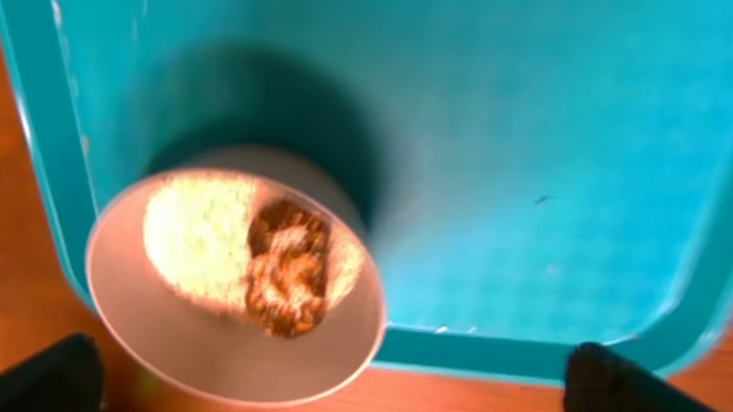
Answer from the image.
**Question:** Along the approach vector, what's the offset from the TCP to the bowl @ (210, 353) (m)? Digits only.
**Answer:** 0.114

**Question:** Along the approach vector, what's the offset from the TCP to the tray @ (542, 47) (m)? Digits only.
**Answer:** 0.122

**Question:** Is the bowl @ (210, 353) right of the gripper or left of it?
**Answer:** left

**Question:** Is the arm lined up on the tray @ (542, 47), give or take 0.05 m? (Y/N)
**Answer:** N

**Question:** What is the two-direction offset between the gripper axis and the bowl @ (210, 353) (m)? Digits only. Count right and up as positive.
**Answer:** (-0.056, -0.110)

